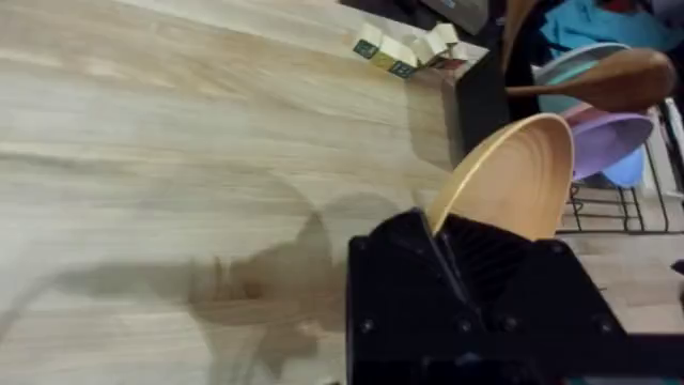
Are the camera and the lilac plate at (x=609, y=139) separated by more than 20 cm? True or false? True.
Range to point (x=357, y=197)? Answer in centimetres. ~49.7 cm.
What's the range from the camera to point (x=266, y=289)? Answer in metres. ~0.419 m.
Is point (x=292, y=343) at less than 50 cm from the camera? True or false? True.
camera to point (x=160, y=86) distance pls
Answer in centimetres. ~42.8 cm.
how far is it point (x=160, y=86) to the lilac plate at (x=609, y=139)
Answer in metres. ~0.626 m.
